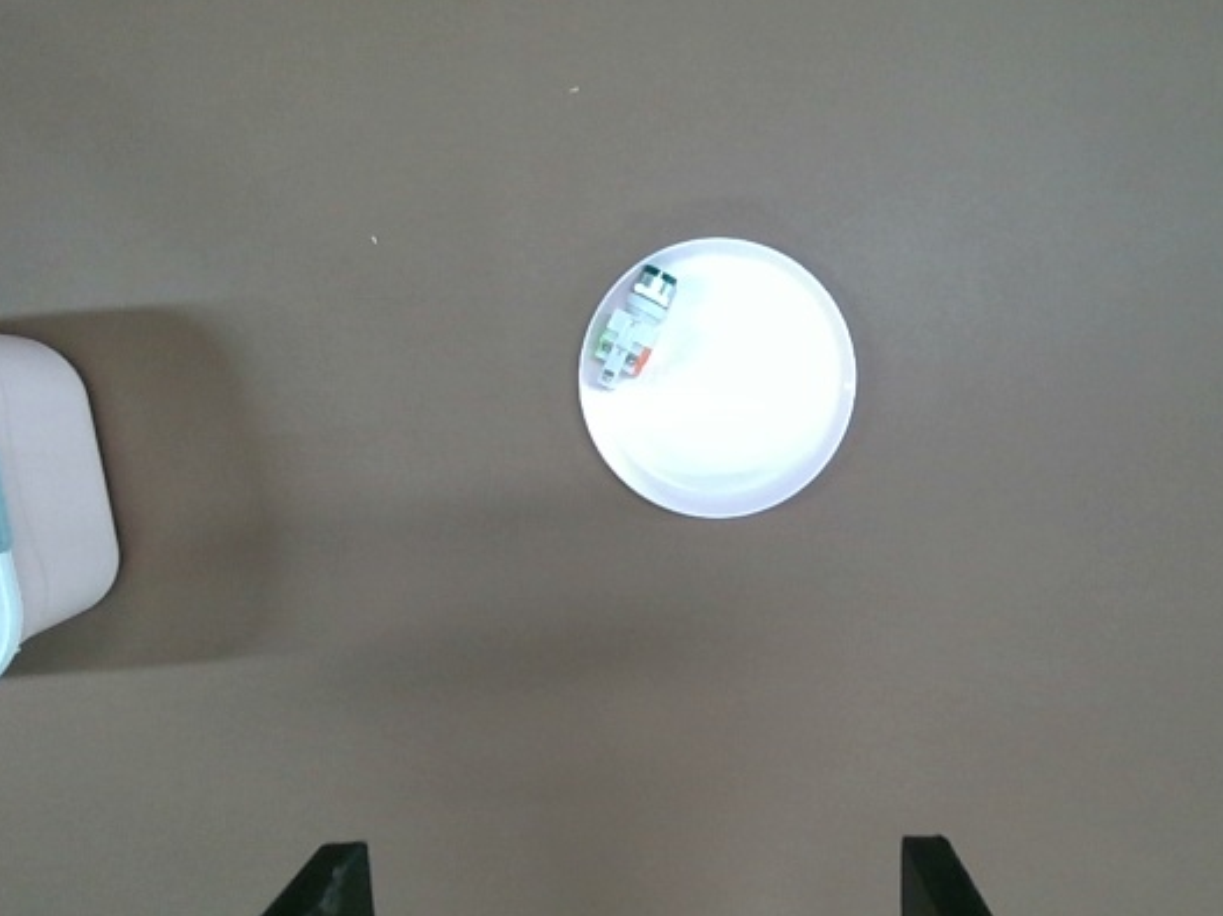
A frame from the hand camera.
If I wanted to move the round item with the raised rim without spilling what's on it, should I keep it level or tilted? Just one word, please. Level
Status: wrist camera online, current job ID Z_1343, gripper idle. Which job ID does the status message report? The job ID is Z_1343.
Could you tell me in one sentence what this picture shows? A small light-coloured part with green and red bits rests in a round white dish on a brownish-grey surface, with a pale rounded object partly in view at the left.
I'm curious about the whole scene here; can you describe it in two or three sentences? The view looks down on a plain brownish-grey surface with a bright white round dish holding a small part that has green and red sections. At the left edge, a pale rounded object with some light blue casts a soft shadow. Two dark gripper tips poke in along the bottom edge.
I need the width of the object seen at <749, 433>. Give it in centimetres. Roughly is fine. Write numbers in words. nineteen centimetres
